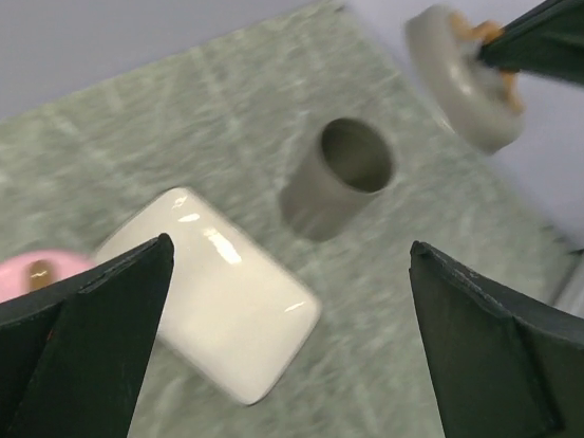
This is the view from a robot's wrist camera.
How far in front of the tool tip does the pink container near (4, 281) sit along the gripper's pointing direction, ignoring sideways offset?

~6.3 centimetres.

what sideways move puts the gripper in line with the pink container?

22.1 centimetres to the left.

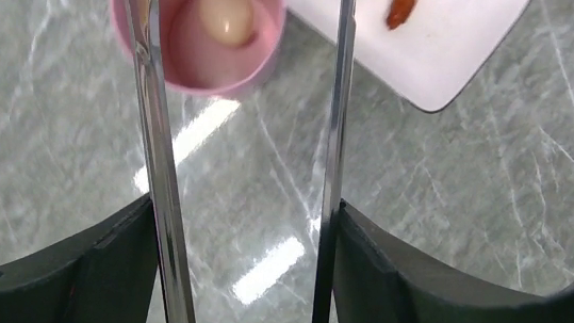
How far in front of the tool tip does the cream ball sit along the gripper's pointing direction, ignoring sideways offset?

~24.0 centimetres.

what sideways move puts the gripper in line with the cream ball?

2.7 centimetres to the left.

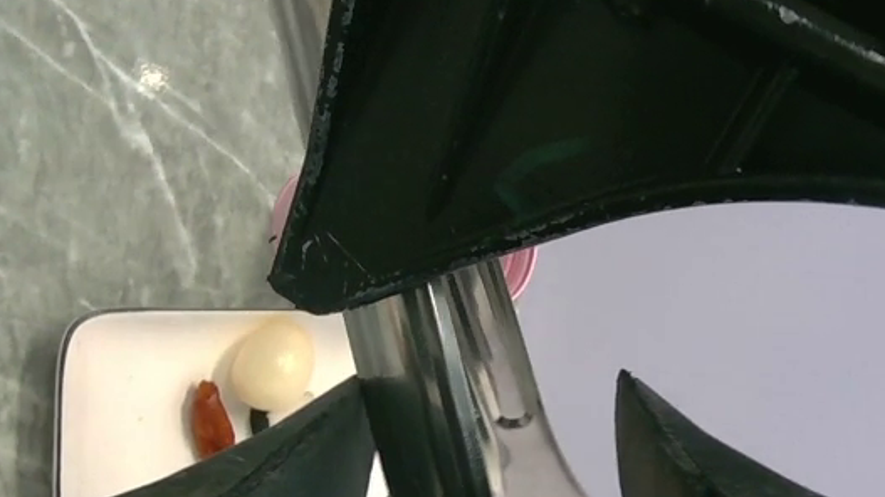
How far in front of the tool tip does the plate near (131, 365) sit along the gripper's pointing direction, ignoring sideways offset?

~12.7 centimetres.

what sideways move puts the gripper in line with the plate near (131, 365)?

21.1 centimetres to the left.

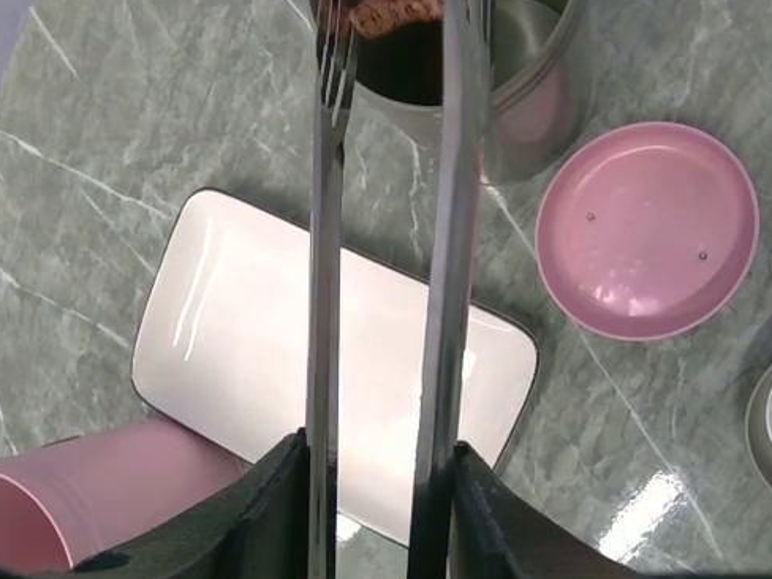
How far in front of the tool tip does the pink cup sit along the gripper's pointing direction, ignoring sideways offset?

~6.1 centimetres.

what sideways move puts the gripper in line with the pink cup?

16.7 centimetres to the left.

